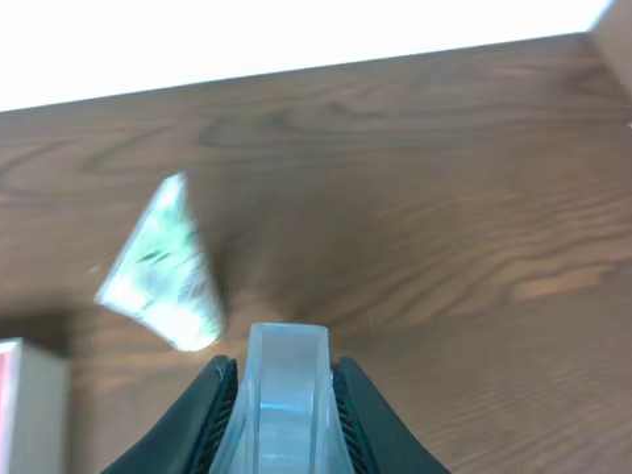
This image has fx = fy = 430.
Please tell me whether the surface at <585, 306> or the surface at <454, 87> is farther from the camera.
The surface at <454, 87>
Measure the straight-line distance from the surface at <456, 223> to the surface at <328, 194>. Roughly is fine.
0.14 meters
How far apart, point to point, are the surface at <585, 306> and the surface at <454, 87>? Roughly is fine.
0.31 meters
